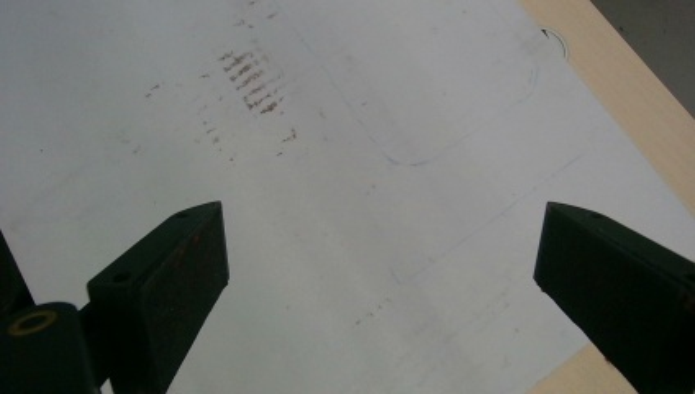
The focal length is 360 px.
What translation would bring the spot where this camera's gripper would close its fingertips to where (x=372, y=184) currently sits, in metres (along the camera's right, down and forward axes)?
(0.014, -0.017, 0.197)

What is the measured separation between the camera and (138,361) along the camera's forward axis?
0.061 m

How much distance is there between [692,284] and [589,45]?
40.6cm

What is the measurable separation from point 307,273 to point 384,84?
0.601ft

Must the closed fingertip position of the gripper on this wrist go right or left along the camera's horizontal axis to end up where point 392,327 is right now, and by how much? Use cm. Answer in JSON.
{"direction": "right", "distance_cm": 2.8}

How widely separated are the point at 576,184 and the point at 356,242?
20.4 centimetres

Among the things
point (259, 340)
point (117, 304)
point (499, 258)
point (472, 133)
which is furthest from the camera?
point (472, 133)

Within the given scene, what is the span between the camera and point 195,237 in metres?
0.078

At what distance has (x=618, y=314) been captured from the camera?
73 mm

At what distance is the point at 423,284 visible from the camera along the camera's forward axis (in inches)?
11.55

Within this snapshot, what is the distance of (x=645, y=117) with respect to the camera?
0.355 meters

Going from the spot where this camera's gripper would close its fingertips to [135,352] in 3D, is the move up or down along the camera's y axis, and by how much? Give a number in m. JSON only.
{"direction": "down", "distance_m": 0.020}

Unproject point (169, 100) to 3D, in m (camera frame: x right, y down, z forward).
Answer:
(-0.159, -0.085, 0.318)

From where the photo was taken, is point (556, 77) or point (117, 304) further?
point (556, 77)

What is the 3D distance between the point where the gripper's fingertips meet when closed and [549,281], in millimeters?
51

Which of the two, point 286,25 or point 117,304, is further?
point 286,25

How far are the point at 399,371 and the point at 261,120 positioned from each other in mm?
239

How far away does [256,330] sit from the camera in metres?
0.281

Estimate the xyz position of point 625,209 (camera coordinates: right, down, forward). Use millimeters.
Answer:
(248, 12, 314)

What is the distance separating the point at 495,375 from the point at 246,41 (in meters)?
0.360

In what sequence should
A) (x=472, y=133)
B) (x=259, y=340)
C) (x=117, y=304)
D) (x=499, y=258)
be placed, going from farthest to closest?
(x=472, y=133), (x=499, y=258), (x=259, y=340), (x=117, y=304)

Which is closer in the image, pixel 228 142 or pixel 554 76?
pixel 228 142

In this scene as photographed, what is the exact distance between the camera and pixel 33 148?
0.998 ft

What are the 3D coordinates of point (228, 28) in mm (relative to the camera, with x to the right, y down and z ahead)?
(-112, -158, 334)

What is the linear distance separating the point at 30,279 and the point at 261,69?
256 mm

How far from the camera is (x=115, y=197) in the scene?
298mm

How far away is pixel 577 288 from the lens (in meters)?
0.084
